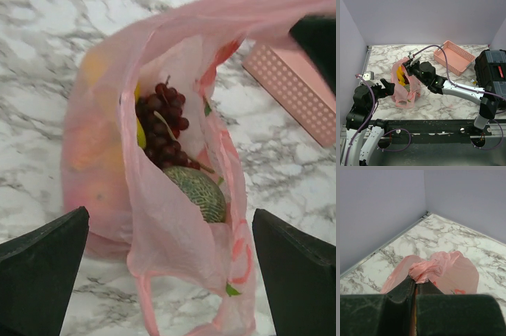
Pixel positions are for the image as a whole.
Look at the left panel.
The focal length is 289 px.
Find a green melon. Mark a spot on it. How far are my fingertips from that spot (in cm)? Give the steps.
Where the fingertips would meet: at (169, 216), depth ≈ 14.9 cm
Green melon: at (200, 192), depth ≈ 34.4 cm
Forward = object depth - fingertip depth = 34.4 - 14.9 = 19.5 cm
Right of the fingertips ≈ 2.8 cm
Down from the fingertips ≈ -0.4 cm
Straight-line distance = √(forward² + right² + down²) = √(19.5² + 2.8² + (-0.4)²) = 19.7 cm
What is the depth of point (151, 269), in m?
0.286
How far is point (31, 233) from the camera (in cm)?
10.6
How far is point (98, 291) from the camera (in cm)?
37.3
